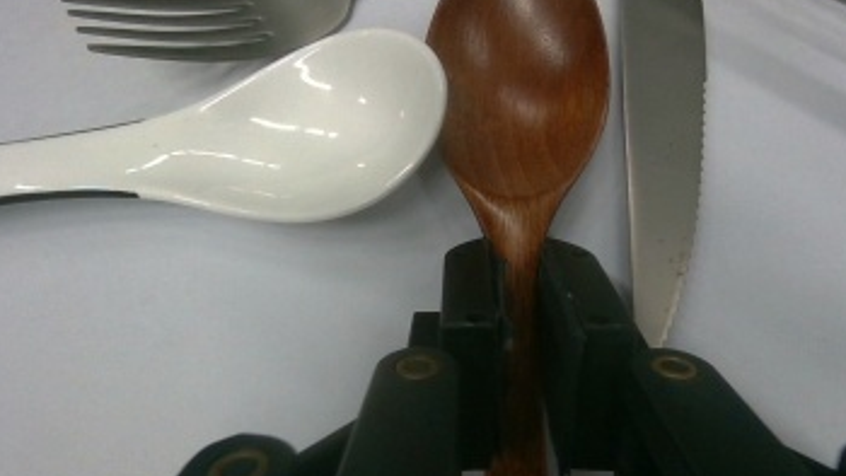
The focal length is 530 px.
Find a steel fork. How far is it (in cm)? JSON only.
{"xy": [230, 10], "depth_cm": 13.6}
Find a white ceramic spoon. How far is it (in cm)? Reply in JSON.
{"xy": [279, 134], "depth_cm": 11.4}
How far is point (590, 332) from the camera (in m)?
0.07
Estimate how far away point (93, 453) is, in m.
0.11
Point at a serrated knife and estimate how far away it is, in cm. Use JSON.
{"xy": [661, 124], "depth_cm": 12.1}
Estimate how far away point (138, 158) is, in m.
0.12
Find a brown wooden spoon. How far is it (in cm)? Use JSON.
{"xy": [520, 88], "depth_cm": 9.8}
